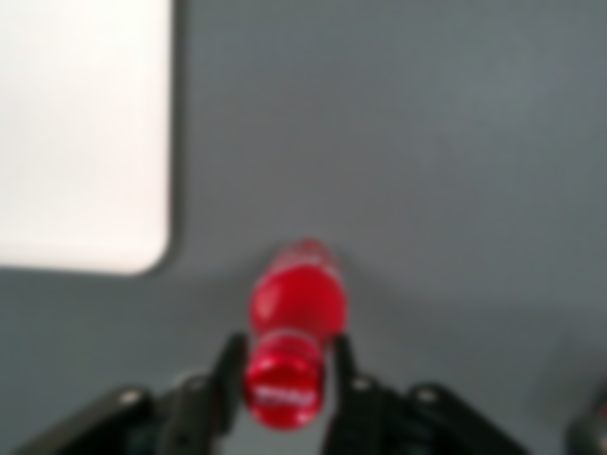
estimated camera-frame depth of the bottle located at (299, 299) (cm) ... 17.0
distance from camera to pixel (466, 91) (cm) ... 27.7
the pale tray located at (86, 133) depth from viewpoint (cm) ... 28.4
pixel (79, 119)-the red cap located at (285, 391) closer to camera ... red cap located at (285, 391)
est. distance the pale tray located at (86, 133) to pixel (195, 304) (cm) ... 16.1
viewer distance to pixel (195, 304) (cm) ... 30.1
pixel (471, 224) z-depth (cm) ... 29.0
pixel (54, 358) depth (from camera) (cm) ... 30.8
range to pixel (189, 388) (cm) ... 10.6
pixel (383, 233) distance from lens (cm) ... 29.2
